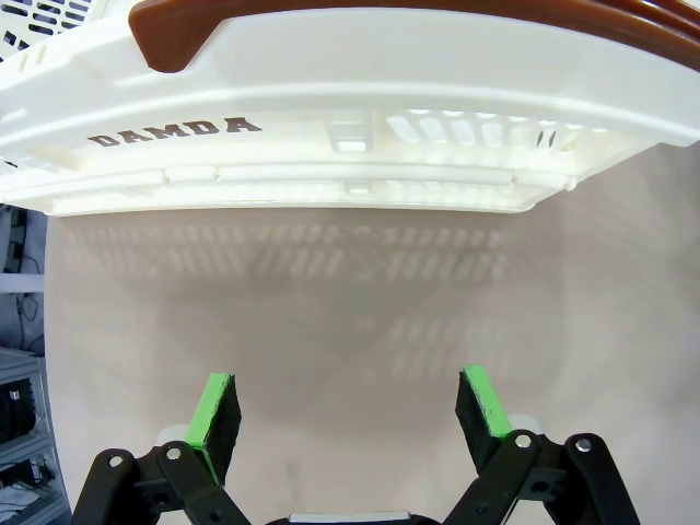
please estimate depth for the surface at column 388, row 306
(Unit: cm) 25.1
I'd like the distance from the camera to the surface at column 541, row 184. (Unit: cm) 15.9
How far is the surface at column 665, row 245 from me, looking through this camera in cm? 23.9
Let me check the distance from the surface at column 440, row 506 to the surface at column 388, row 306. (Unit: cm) 15.1
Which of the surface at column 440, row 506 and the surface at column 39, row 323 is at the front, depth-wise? surface at column 440, row 506
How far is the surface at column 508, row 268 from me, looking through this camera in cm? 24.7
